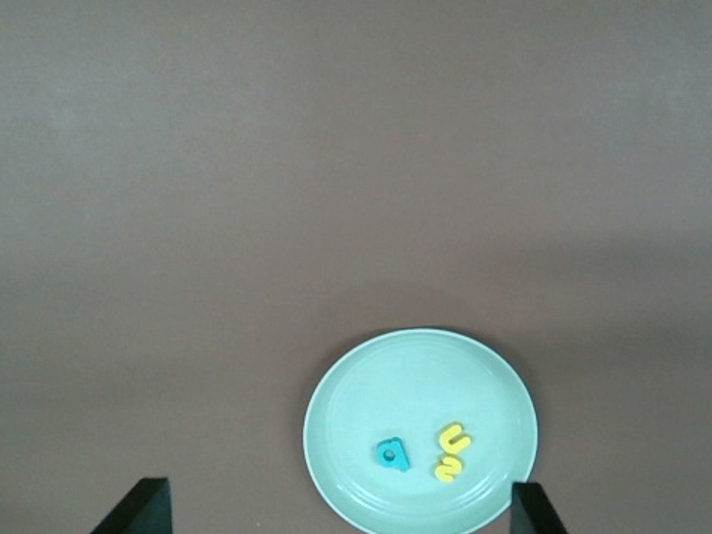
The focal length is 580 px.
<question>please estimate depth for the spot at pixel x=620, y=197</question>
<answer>around 46.0 cm</answer>
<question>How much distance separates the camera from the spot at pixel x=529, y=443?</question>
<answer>around 47.9 cm</answer>
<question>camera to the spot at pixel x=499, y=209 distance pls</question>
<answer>around 46.7 cm</answer>
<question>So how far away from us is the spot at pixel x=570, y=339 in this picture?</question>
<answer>around 48.4 cm</answer>
